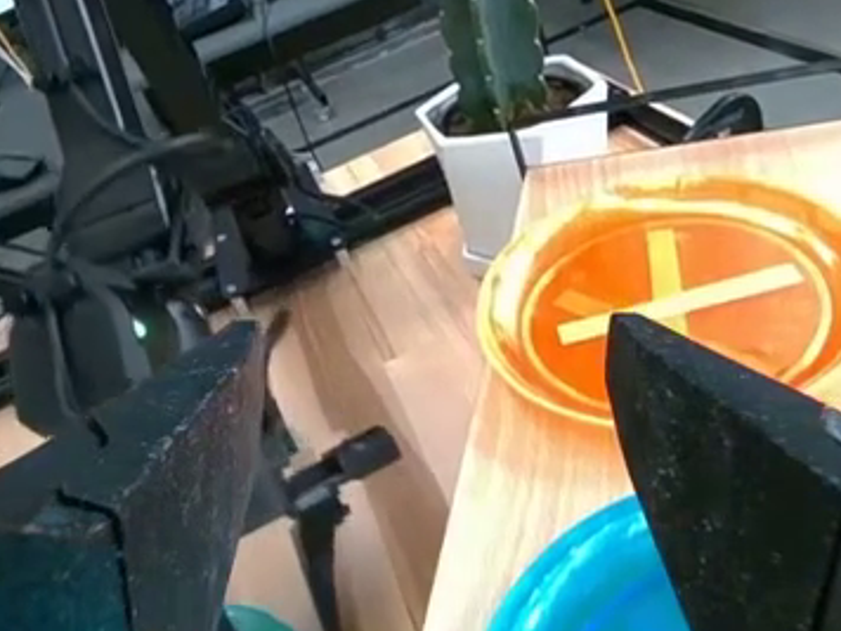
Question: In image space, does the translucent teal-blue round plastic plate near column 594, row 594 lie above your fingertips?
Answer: No.

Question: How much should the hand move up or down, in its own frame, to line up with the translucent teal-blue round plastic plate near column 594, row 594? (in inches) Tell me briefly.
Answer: The gripper should go 5 in down.

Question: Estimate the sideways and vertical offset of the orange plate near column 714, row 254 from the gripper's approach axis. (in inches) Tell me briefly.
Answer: Go 6 in right and 3 in down.

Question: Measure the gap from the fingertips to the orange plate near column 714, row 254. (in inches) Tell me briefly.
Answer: Looks like 11 in.

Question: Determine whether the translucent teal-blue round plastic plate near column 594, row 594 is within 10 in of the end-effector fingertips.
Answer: Yes

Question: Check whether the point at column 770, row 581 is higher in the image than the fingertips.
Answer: No.

